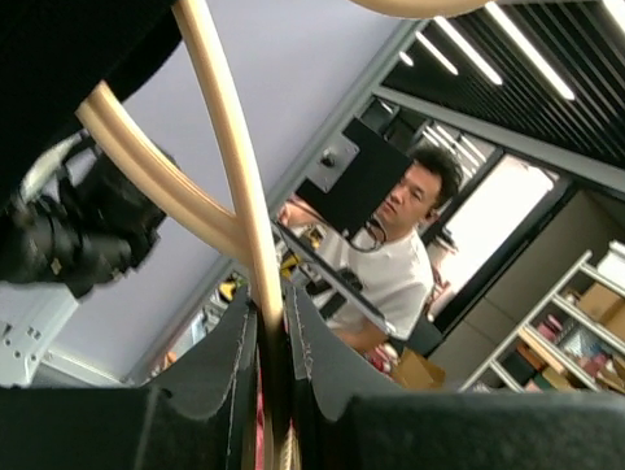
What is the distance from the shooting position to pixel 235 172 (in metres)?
0.113

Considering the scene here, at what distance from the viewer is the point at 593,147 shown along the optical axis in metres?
4.516

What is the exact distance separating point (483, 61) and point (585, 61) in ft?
3.410

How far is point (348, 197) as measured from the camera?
1.065 metres

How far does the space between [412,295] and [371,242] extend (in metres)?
0.582

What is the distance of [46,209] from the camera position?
1.026 feet

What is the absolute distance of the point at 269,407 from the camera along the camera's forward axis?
119 mm

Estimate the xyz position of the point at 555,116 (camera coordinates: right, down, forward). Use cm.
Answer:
(208.0, -102.0, 441.5)

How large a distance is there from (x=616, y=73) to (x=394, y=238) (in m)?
2.642

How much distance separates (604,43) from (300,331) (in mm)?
3716

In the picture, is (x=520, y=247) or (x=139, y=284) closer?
(x=139, y=284)

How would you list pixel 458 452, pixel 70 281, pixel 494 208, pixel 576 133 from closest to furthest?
pixel 458 452 < pixel 70 281 < pixel 576 133 < pixel 494 208

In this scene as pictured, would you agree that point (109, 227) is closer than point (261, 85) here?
Yes

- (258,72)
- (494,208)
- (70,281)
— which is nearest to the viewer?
(70,281)

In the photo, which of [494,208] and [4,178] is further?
[494,208]

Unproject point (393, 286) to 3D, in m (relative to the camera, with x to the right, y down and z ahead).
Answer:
(0.252, 0.161, 1.617)

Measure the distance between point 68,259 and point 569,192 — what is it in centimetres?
516.0

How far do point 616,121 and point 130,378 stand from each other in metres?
4.554

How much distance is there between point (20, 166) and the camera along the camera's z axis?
108 millimetres

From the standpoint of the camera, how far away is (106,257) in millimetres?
360

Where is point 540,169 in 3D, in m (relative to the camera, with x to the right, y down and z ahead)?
(2.259, -0.655, 5.138)

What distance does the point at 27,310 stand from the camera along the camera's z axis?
58.6 cm

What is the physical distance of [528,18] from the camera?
11.214 feet
